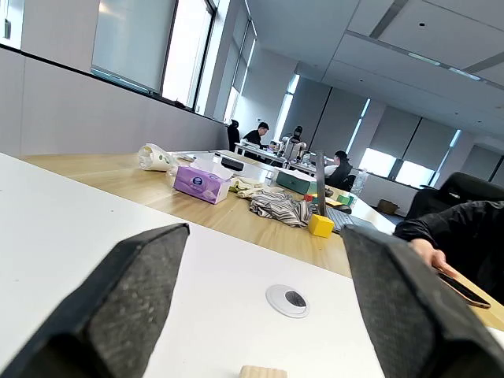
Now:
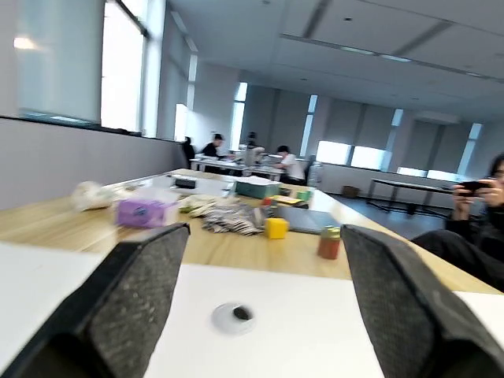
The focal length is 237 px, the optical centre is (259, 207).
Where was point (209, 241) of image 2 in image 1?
[255, 223]
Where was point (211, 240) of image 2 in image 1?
[257, 223]
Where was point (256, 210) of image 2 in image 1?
[303, 203]
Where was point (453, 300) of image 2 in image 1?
on the gripper
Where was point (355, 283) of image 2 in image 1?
on the gripper
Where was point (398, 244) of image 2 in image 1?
on the gripper
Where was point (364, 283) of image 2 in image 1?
on the gripper
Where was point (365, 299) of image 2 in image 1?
on the gripper
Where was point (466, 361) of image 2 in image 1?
on the gripper
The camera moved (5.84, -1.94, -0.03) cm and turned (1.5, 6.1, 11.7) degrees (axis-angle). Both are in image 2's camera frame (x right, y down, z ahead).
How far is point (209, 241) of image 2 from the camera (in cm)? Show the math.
In image 1: (255, 223)
Lens distortion: small
With the camera's turn undone = (255, 223) rotated by (-1.5, -6.1, -11.7) degrees = (234, 232)
Parallax in x = 234 − 209 = 25 px
Pixels from centre = 234 − 259 = -25 px
Depth = (focal length × move right − pixels from centre × move ahead) / parallax = (237 × 5.84 − (-25) × (-0.03)) / 25 = (1384.08 − 0.75) / 25 = 1383.33 / 25 = 55.3 cm
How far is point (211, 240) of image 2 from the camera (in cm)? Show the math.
In image 1: (257, 223)
Lens distortion: small
With the camera's turn undone = (257, 223) rotated by (-1.5, -6.1, -11.7) degrees = (236, 232)
Parallax in x = 236 − 211 = 25 px
Pixels from centre = 236 − 259 = -23 px
Depth = (focal length × move right − pixels from centre × move ahead) / parallax = (237 × 5.84 − (-23) × (-0.03)) / 25 = (1384.08 − 0.69) / 25 = 1383.39 / 25 = 55.3 cm
